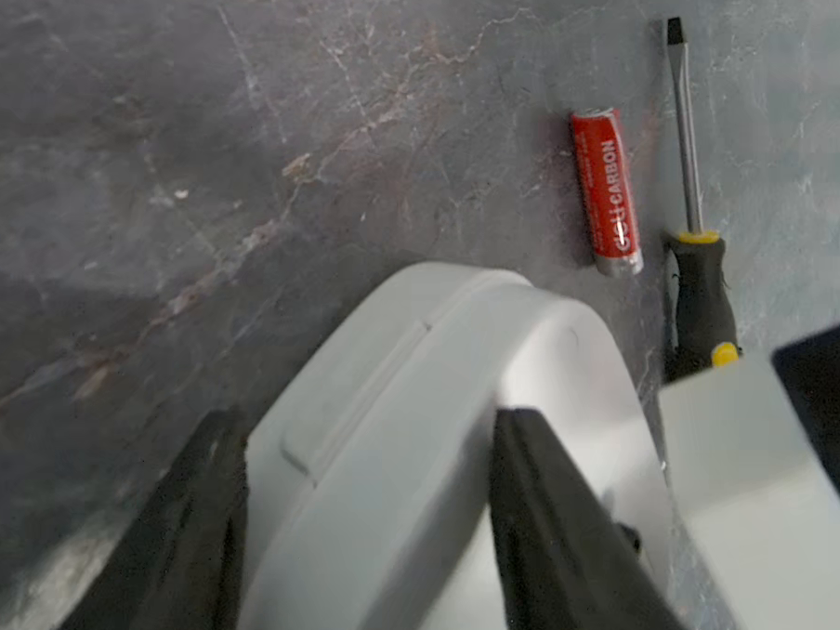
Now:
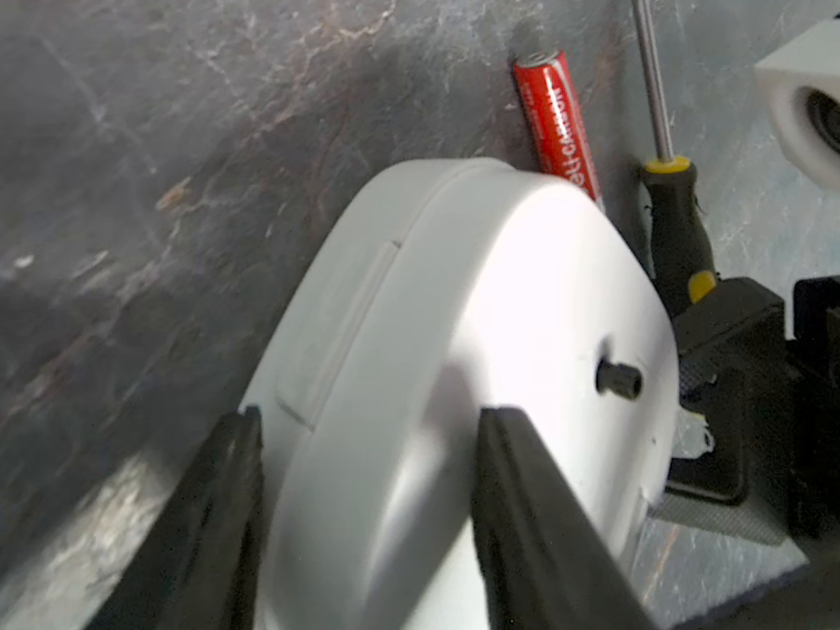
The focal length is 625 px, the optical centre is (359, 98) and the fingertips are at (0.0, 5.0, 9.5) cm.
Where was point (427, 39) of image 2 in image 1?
[503, 77]
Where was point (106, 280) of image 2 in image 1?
[238, 226]
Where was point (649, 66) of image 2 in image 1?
[686, 142]
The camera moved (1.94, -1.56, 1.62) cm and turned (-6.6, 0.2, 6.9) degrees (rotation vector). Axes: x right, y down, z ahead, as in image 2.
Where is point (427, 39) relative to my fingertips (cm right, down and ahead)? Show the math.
Match in image 1: (503, 77)
Lens distortion: small
Without the rotation = (503, 77) rotated by (6.6, -0.2, -6.9) degrees = (494, -13)
Disparity in x = 494 − 427 = 67 px
Pixels from centre = 494 − 359 = 135 px
Depth = (focal length × move right − pixels from centre × move ahead) / disparity = (625 × 1.94 − 135 × 1.62) / 67 = (1212.5 − 218.7) / 67 = 993.8 / 67 = 14.8 cm
Right of the camera = (x − centre x) × depth / focal length = (427 − 359) × 14.8 / 625 = 1.6 cm
Down from the camera = (y − centre y) × depth / focal length = (39 − 98) × 14.8 / 625 = -1.4 cm
Offset = (right, down, depth) − fingertips = (1.6, -1.4, 14.8) − (0.0, 5.0, 9.5) = (1.6, -6.4, 5.3) cm
Between the fingers? no
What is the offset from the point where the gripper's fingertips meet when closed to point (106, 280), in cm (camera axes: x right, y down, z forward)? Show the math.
Match in image 1: (238, 226)
Lens distortion: small
Without the rotation = (238, 226) rotated by (6.6, -0.2, -6.9) degrees = (250, 166)
Disparity in x = 250 − 106 = 144 px
Pixels from centre = 250 − 359 = -109 px
Depth = (focal length × move right − pixels from centre × move ahead) / disparity = (625 × 1.94 − (-109) × 1.62) / 144 = (1212.5 − (-176.58)) / 144 = 1389.08 / 144 = 9.6 cm
Right of the camera ≈ -3.9 cm
Down from the camera ≈ 2.6 cm
Offset = (right, down, depth) − fingertips = (-3.9, 2.6, 9.6) − (0.0, 5.0, 9.5) = (-3.9, -2.4, 0.1) cm
Between the fingers? no
